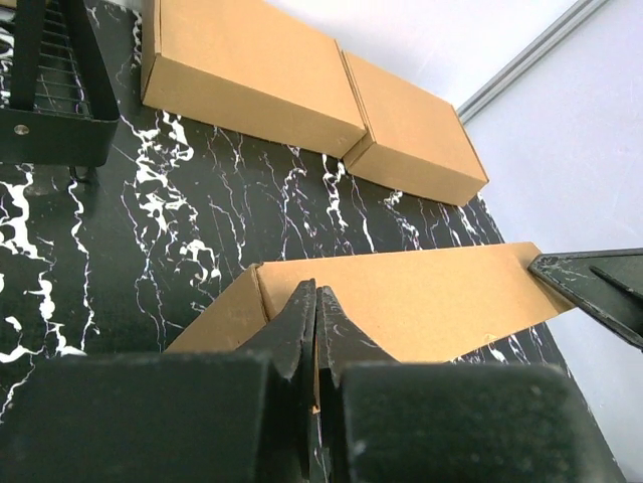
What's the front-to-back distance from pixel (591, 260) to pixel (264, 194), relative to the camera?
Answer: 17.2 centimetres.
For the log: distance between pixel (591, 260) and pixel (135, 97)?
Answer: 42.9 centimetres
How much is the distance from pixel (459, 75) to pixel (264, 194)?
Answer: Around 54.7 centimetres, point to point.
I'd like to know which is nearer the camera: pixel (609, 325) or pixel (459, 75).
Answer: The closer one is pixel (609, 325).
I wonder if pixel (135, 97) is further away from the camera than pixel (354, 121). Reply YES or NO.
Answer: NO.
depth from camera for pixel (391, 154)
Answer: Somewhere near 52.5 centimetres.
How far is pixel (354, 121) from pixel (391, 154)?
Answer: That's roughly 7.0 centimetres.
